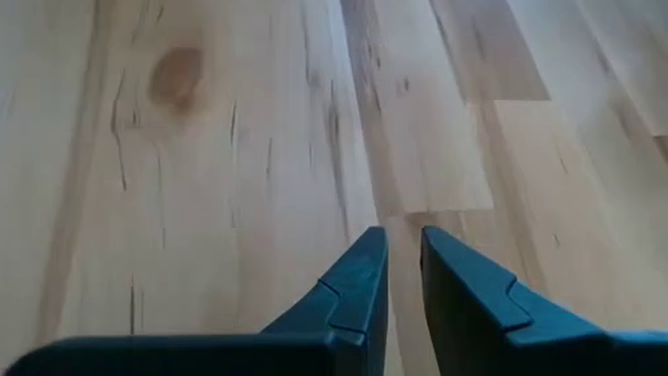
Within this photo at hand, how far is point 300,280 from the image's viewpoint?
0.13 m

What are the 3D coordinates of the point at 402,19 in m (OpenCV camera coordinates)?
(0.031, -0.077, 0.193)

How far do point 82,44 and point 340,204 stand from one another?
0.11 metres

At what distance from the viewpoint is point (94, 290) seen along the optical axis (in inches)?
4.81

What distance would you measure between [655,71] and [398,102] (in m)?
0.14

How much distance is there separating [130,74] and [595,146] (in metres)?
0.18

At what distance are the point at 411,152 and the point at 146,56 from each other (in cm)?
10.3

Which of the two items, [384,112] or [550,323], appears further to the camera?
[384,112]

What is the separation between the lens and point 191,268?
0.420 feet

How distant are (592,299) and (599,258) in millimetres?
17

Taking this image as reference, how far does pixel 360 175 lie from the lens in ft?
0.49

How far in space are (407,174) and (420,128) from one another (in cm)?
2.2

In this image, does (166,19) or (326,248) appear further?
(166,19)

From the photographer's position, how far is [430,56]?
7.22 inches

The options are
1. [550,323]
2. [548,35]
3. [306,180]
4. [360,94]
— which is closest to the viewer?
[550,323]

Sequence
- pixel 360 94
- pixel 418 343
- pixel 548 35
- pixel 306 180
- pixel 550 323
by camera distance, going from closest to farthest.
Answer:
pixel 550 323 < pixel 418 343 < pixel 306 180 < pixel 360 94 < pixel 548 35

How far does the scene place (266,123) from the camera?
0.15 meters

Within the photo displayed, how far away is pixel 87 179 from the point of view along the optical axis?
13.6 cm

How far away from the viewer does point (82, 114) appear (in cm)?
14.7

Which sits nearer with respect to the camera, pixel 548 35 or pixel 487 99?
pixel 487 99

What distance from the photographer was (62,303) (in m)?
0.12

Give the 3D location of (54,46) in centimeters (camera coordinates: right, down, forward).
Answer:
(-9.8, -5.0, 15.8)

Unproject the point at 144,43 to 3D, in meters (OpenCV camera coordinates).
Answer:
(-0.070, -0.054, 0.165)
